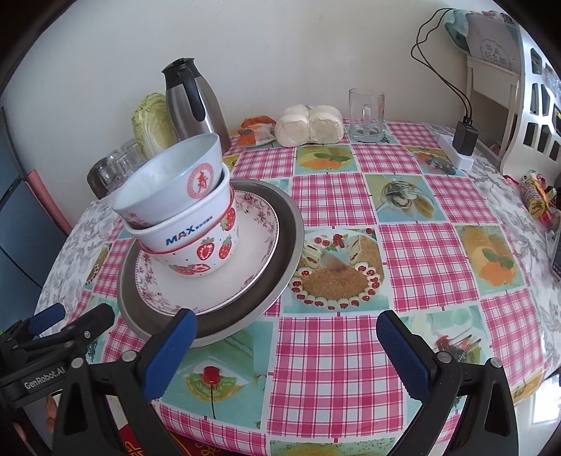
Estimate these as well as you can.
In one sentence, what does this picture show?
A black two-jawed gripper is over a table with a pink checked, fruit-patterned tablecloth, where stacked bowls sit on a plate and a grey round tray, with a flask and a glass mug behind them.
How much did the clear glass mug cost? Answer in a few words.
Can't tell from the photo.
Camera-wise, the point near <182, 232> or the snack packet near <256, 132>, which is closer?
The point near <182, 232>.
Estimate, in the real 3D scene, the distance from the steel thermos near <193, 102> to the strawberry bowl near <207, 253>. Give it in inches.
About 13.7 inches.
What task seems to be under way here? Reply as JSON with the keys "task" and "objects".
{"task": "stacking or unstacking dishes", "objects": ["bowls", "plate", "grey round tray"]}
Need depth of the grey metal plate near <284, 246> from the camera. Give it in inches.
About 8.1 inches.
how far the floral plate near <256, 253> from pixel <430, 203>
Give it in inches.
About 11.0 inches.
